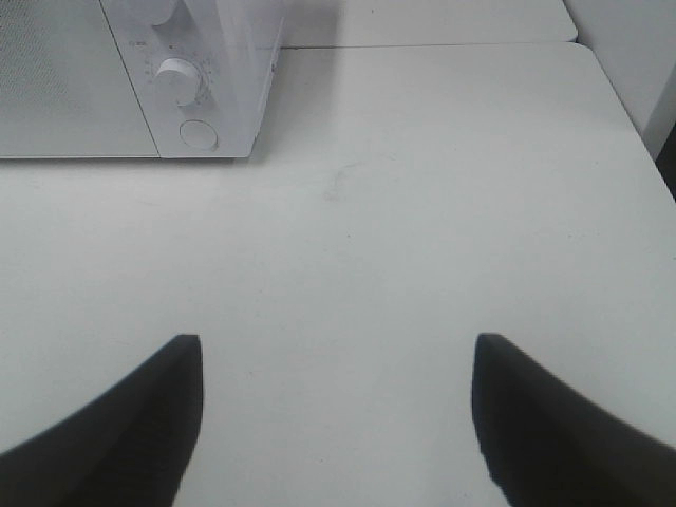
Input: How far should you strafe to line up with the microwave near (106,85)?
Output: left: 20.0 centimetres
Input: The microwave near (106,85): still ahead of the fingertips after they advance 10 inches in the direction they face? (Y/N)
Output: Y
